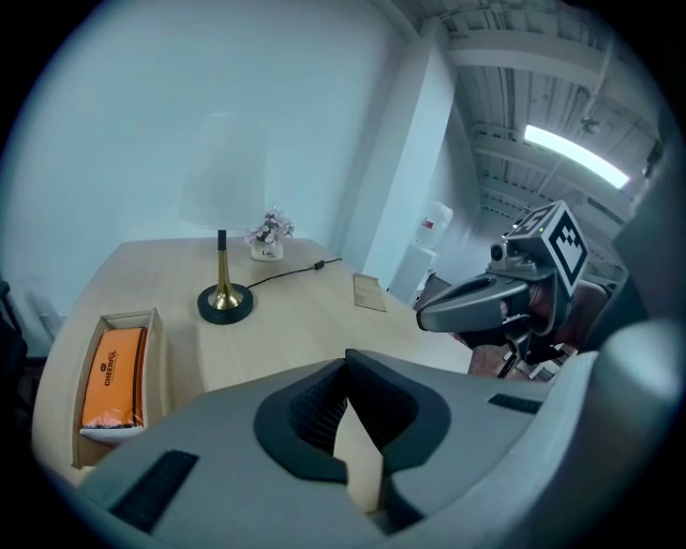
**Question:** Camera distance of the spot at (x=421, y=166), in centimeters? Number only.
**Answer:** 101.8

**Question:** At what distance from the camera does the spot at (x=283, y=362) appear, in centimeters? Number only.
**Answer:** 26.3

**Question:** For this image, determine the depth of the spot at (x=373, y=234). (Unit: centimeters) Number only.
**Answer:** 106.5

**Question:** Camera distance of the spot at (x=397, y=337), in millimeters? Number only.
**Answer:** 414

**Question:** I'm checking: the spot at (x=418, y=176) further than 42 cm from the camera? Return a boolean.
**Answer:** true

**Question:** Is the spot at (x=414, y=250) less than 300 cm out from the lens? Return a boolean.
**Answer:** true

